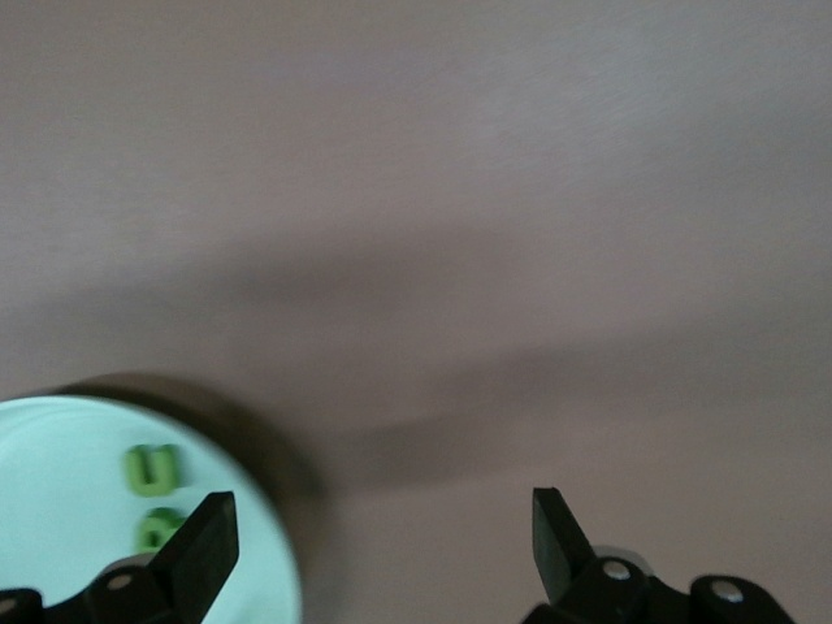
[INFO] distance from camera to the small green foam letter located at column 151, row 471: 24 cm
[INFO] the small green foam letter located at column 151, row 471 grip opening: 2 cm
